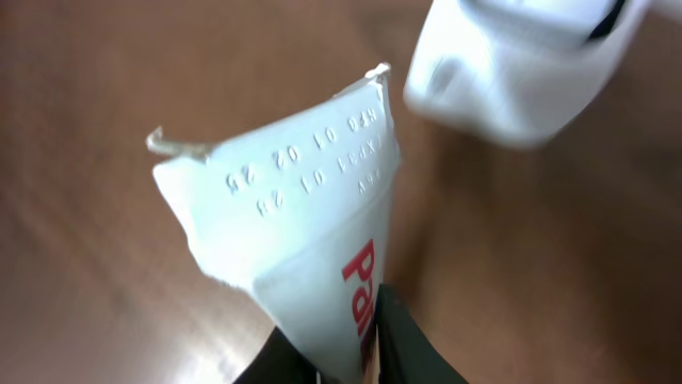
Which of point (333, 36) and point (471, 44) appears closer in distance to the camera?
point (471, 44)

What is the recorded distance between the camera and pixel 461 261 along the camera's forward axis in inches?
8.07

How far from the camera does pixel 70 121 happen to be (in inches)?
9.46

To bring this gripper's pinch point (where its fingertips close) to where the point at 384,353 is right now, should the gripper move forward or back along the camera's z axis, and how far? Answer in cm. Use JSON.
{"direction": "back", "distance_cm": 1.8}

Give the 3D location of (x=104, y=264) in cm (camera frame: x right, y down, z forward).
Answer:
(-14.9, 4.7, 21.9)

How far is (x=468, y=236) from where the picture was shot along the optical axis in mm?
207

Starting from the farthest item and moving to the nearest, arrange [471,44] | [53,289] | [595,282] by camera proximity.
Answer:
[53,289]
[595,282]
[471,44]

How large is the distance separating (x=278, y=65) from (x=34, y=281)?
0.212m

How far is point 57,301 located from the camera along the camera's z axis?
217 mm

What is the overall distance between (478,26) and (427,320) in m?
0.157

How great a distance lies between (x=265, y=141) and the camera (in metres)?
0.058

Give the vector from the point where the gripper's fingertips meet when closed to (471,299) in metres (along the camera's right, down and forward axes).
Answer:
(0.078, 0.028, 0.106)

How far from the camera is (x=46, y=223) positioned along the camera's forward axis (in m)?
0.227

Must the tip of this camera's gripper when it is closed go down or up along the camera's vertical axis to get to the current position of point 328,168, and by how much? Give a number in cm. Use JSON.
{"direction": "up", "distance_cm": 3.9}

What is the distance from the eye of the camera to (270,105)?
0.233 m

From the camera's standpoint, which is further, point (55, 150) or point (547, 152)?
point (55, 150)

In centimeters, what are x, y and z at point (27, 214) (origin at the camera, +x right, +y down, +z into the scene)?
(-20.8, 1.6, 22.9)

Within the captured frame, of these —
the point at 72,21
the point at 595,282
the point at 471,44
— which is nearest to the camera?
the point at 471,44

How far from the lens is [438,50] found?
0.172 metres

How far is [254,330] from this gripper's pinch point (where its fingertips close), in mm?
130

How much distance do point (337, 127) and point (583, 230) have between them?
0.204 metres

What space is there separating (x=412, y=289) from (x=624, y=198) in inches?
5.46

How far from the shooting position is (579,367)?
19.1cm

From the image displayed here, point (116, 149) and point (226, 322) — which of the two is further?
point (116, 149)

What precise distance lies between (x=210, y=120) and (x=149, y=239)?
87mm

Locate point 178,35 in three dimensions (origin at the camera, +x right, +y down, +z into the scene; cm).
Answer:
(-11.5, -11.2, 24.8)

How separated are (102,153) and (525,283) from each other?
284 millimetres
